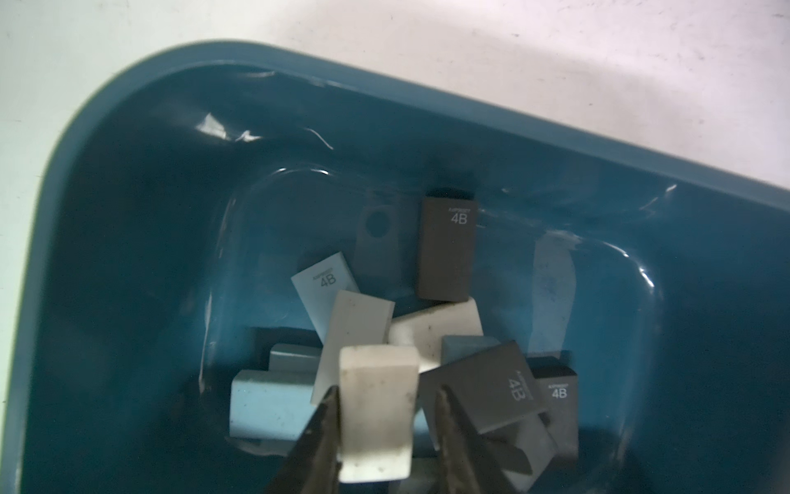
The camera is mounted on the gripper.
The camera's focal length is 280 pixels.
> Distance of the white eraser at (375, 427) from the gripper fingertips? (in inches)
0.5in
> up or down in the cam view to aim at the storage box at (513, 124)
Up
> Do I correct left or right to get aligned with the storage box at (513, 124)?
Right
> If the end effector travels 1in straight along where it's pointed, does it stop short of the storage box at (513, 124)? Reply YES or NO.
NO
